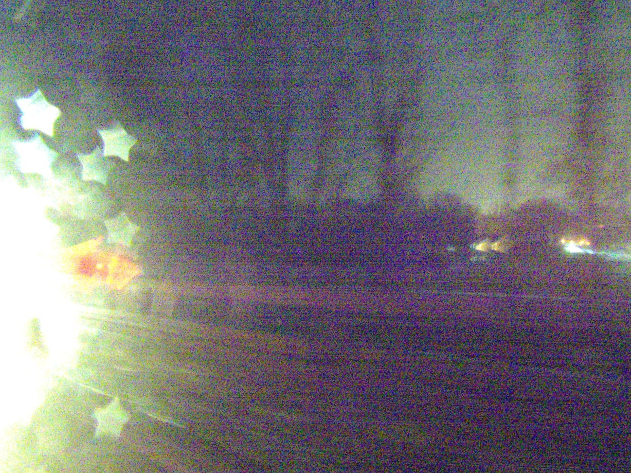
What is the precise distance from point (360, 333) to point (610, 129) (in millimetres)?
13587

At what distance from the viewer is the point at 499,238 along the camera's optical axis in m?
17.5

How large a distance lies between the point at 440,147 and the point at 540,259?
48.7ft

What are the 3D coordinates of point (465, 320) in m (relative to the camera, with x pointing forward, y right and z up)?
(33.99, 10.00, -5.49)

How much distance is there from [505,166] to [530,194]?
20.7 ft

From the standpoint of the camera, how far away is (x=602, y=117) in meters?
9.83

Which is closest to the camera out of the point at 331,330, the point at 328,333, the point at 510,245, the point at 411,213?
the point at 411,213

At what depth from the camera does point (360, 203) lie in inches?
993

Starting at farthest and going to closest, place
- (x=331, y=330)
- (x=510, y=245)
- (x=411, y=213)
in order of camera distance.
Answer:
(x=331, y=330) → (x=510, y=245) → (x=411, y=213)

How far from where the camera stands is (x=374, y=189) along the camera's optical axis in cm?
1471

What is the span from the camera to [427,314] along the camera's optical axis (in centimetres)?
3434

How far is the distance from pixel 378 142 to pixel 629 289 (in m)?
13.0

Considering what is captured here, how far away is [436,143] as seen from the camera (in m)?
14.5

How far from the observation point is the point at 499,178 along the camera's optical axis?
17.8 metres

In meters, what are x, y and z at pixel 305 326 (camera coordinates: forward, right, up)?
(20.50, -0.44, -3.71)

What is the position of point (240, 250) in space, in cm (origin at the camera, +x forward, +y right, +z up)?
(2448, -388, -70)

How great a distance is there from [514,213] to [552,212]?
8.27 m

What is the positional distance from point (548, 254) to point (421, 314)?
10816mm

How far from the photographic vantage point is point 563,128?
33.3 ft

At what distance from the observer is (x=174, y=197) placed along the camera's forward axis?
2063 cm

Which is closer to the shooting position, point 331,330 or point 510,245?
point 510,245

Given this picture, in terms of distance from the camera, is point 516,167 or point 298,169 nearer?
point 516,167
